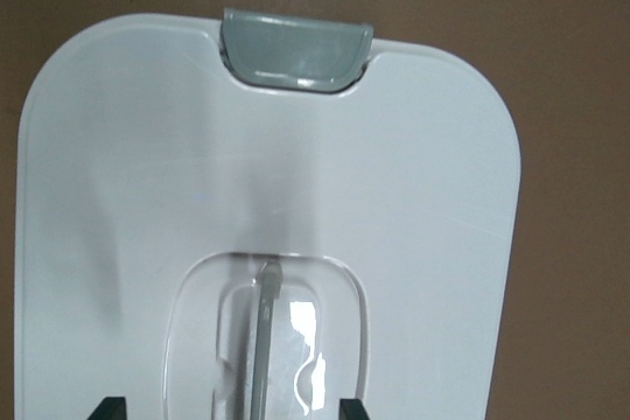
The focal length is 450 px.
The estimated length of the grey clip is 2.4 inches.
Seen from the camera, the grey clip lies at a depth of 7.4 inches.
